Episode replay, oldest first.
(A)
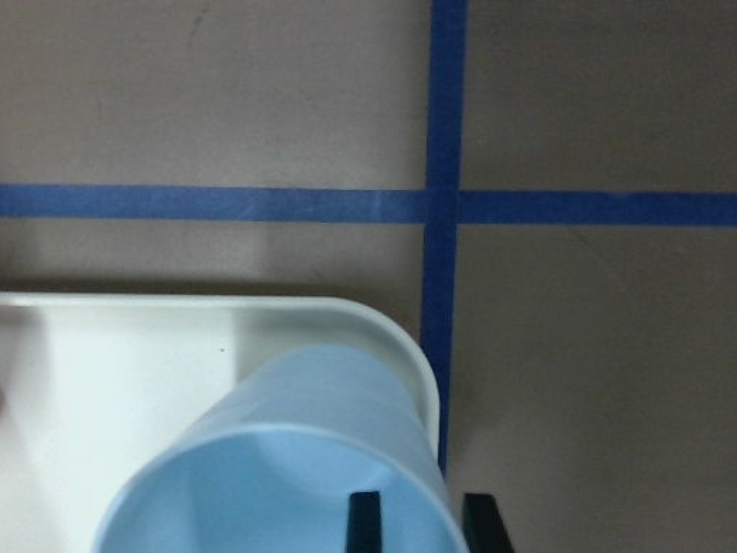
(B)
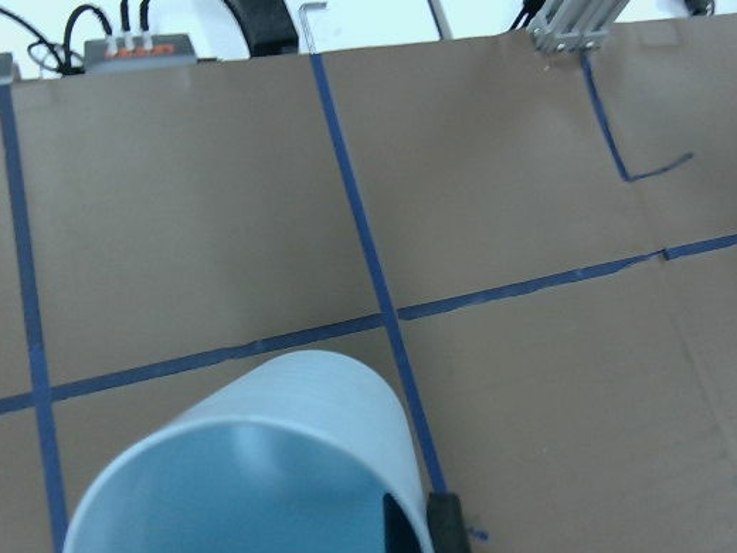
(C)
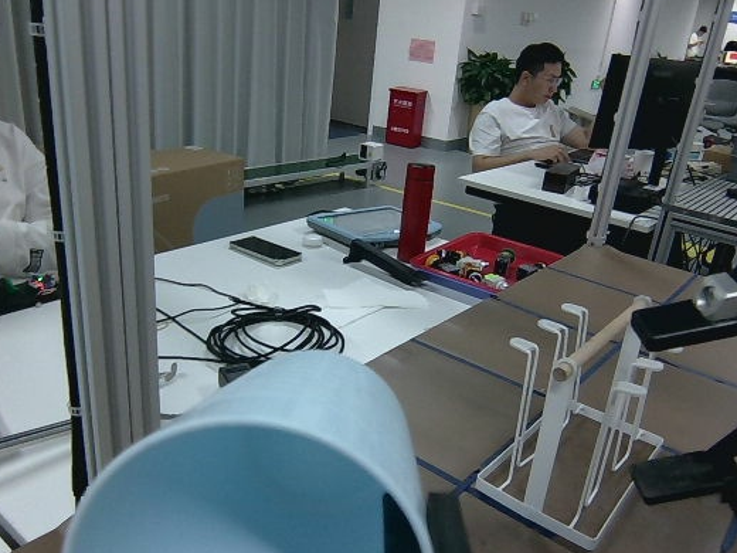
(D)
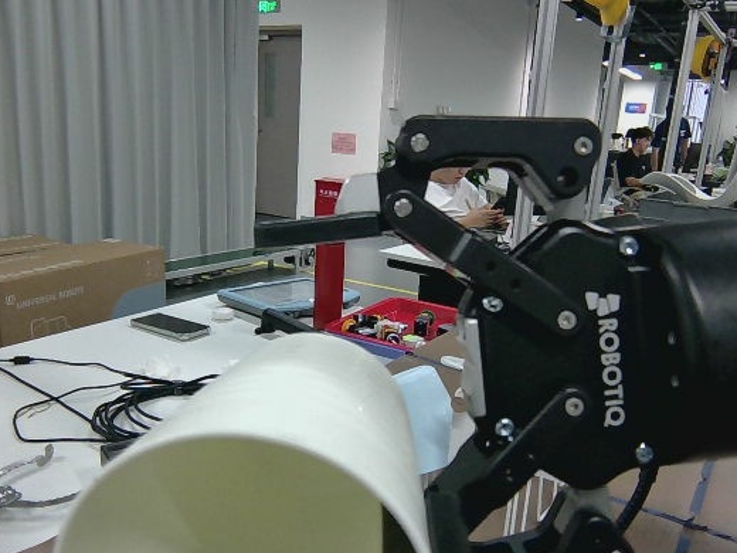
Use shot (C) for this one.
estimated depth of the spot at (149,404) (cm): 59.0
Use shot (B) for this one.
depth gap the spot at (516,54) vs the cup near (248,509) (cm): 39.7
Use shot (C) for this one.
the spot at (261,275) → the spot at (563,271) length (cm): 61.8
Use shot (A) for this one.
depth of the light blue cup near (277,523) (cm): 18.4
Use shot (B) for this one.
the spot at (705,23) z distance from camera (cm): 67.4
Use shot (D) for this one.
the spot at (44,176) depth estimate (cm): 360.1
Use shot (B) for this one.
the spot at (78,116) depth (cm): 49.8
